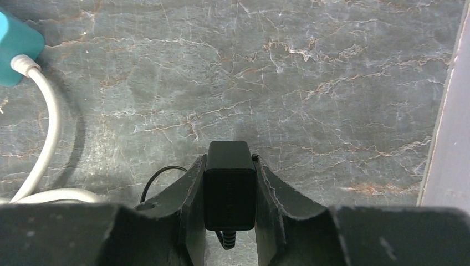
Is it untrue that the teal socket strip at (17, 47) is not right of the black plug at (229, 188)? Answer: no
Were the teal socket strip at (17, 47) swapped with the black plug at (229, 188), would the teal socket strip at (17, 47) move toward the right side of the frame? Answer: yes
